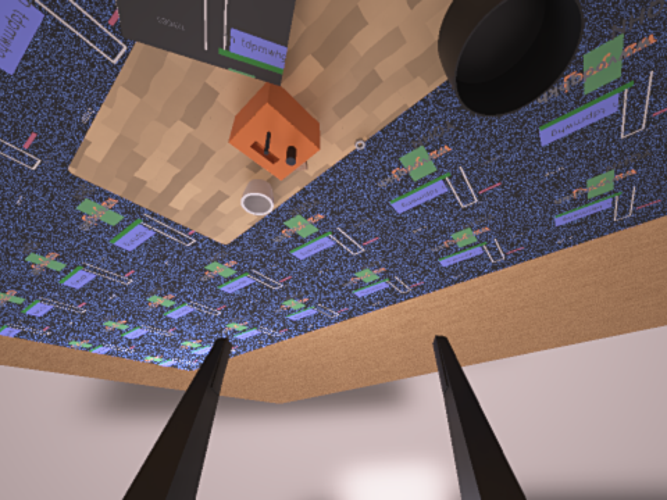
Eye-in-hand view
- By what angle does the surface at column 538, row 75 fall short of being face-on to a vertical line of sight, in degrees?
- ~89 degrees
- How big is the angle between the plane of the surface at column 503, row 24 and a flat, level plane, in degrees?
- ~0 degrees
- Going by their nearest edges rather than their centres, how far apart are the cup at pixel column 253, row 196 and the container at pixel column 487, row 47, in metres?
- ~0.276 m
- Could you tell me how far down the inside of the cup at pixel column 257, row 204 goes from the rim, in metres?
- ~0.034 m
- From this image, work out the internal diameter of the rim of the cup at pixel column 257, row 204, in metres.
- ~0.040 m
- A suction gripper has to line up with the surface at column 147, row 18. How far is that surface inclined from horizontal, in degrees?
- ~0 degrees
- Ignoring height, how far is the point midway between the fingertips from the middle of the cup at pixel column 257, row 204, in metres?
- ~0.238 m
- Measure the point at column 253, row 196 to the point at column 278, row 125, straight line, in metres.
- ~0.174 m
